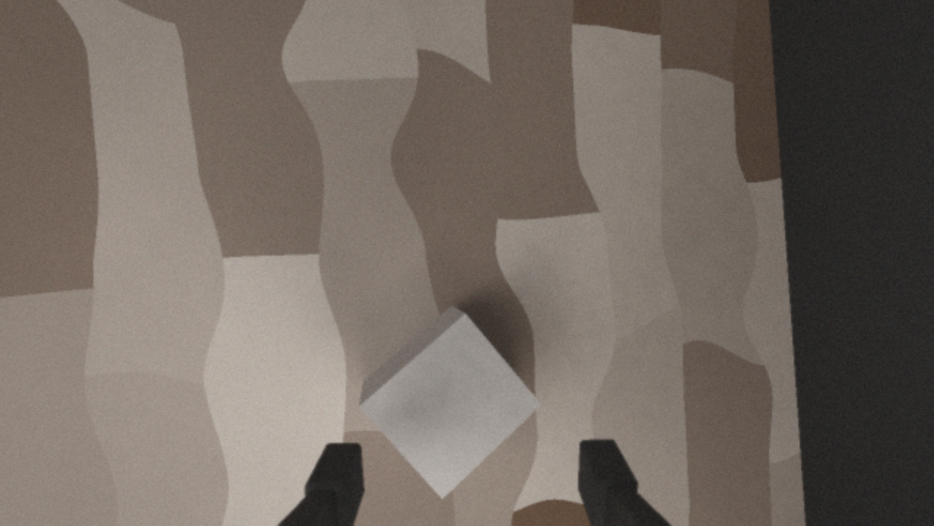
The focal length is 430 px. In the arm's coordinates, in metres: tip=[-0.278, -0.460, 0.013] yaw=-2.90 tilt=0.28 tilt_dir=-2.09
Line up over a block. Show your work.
Block: pixel (447, 401)
Where the gripper would land: (456, 433)
Gap right in the picture ≈ -0.003 m
Gap up in the picture ≈ 0.012 m
Picture right, in the arm's axes = (cos(yaw), sin(yaw)) = (cos(-2.90), sin(-2.90)) = (-0.971, -0.239)
Picture up, in the arm's axes = (-sin(yaw), cos(yaw)) = (0.239, -0.971)
Move = gap right × picture right + gap up × picture up = -0.003 × (-0.971, -0.239) + 0.012 × (0.239, -0.971) = (0.006, -0.011) m
Target = tip + move = (-0.278, -0.460) + (0.006, -0.011) = (-0.272, -0.471) m
Distance to move = √(0.006² + (-0.011)²) = 0.013 m
Lined up before the move (within 0.02 m)? 0.013 < 0.02, so yes
